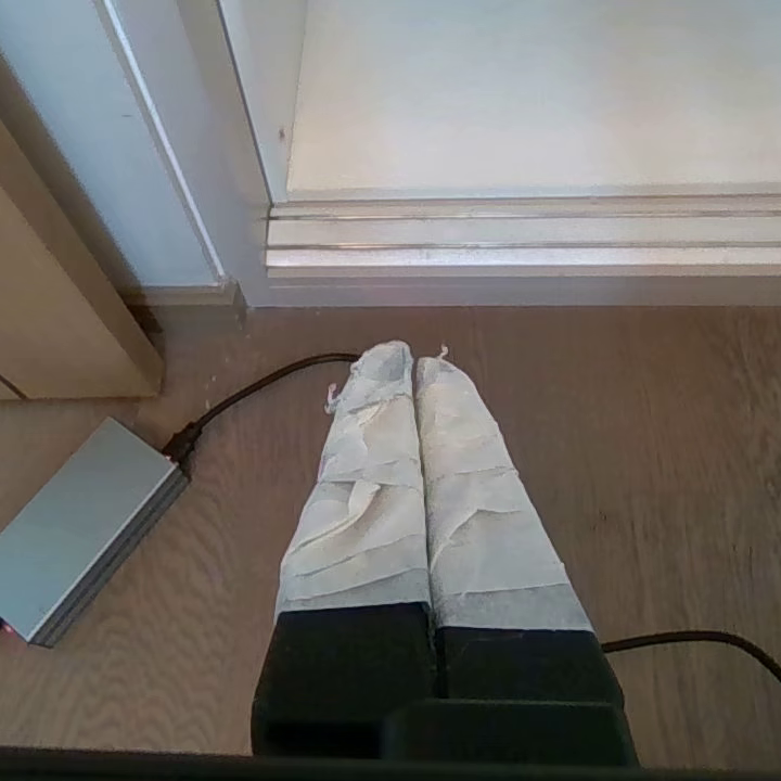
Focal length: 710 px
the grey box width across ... 10.9 cm
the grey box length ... 20.5 cm
